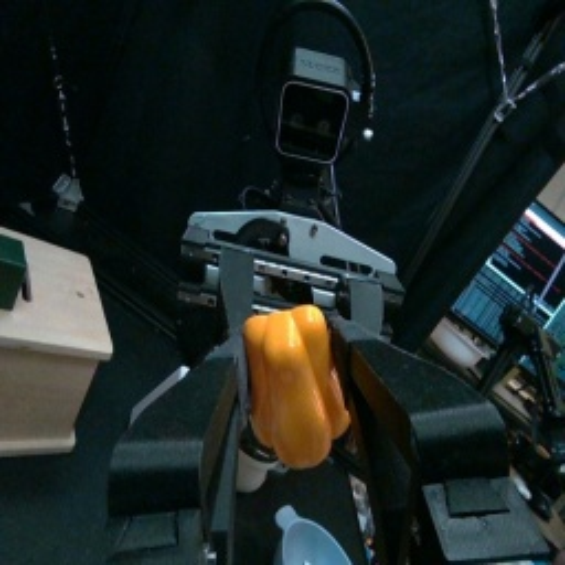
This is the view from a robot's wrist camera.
[INFO] the spot at pixel (497, 431) depth: 7.2 centimeters.
[INFO] the spot at pixel (109, 182) z distance from camera: 77.4 centimeters.
[INFO] depth order the spot at pixel (151, 168) vs the spot at pixel (446, 475) - farther: The spot at pixel (151, 168).
[INFO] true distance the spot at pixel (164, 462) to the spot at pixel (109, 182): 82.0 centimeters.
[INFO] the spot at pixel (118, 137) z distance from camera: 75.4 centimeters.
[INFO] lens-to-spot at pixel (471, 482) distance: 7.1 centimeters.
[INFO] the spot at pixel (164, 462) depth: 7.0 centimeters.
